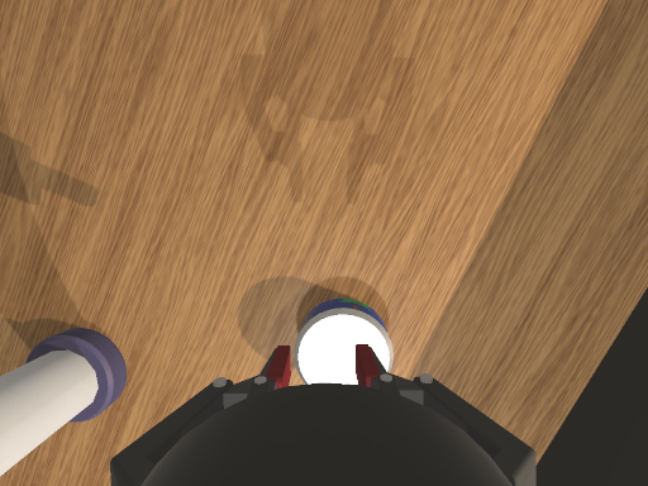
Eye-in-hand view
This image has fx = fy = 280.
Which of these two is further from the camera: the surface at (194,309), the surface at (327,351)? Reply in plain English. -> Between the surface at (194,309) and the surface at (327,351), the object deeper in the scene is the surface at (194,309).
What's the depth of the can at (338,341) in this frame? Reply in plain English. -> The can at (338,341) sits 231 mm from the camera.
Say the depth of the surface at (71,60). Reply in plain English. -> Relative to the camera, the surface at (71,60) sits at a depth of 250 mm.
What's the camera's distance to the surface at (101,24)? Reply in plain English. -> The surface at (101,24) is at a depth of 245 mm.
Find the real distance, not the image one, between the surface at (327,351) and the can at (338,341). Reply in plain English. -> Between the surface at (327,351) and the can at (338,341), the distance is 13 mm.
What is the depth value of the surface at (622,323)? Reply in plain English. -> The surface at (622,323) appears at a camera distance of 252 mm.
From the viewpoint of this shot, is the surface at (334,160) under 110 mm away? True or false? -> False
